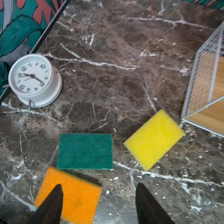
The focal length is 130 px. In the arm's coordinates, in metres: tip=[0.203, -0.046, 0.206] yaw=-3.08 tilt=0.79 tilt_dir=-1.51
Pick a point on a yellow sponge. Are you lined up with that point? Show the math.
Yellow sponge: pixel (154, 139)
Going straight down, the gripper lands at: (96, 172)
Error right in the image: about 0.123 m
Error up in the image: about 0.061 m
Image right, in the arm's axes = (cos(yaw), sin(yaw)) = (cos(-3.08), sin(-3.08)) = (-0.998, -0.062)
Image up, in the arm's axes = (-sin(yaw), cos(yaw)) = (0.062, -0.998)
Move = error right * image right + error up * image up = 0.123 * (-0.998, -0.062) + 0.061 * (0.062, -0.998) = (-0.119, -0.069) m
New position = tip + move = (0.203, -0.046) + (-0.119, -0.069) = (0.084, -0.115) m
Distance to move = sqrt((-0.119)^2 + (-0.069)^2) = 0.138 m
Lined up (within 0.02 m)? 0.138 >= 0.02, so no
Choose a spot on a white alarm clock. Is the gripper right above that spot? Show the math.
White alarm clock: pixel (35, 80)
Going straight down, the gripper lands at: (96, 172)
Error right in the image: about -0.140 m
Error up in the image: about 0.185 m
Image right, in the arm's axes = (cos(yaw), sin(yaw)) = (cos(-3.08), sin(-3.08)) = (-0.998, -0.062)
Image up, in the arm's axes = (-sin(yaw), cos(yaw)) = (0.062, -0.998)
Move = error right * image right + error up * image up = -0.140 * (-0.998, -0.062) + 0.185 * (0.062, -0.998) = (0.151, -0.176) m
New position = tip + move = (0.203, -0.046) + (0.151, -0.176) = (0.354, -0.222) m
Distance to move = sqrt(0.151^2 + (-0.176)^2) = 0.232 m
Lined up (within 0.02 m)? 0.232 >= 0.02, so no
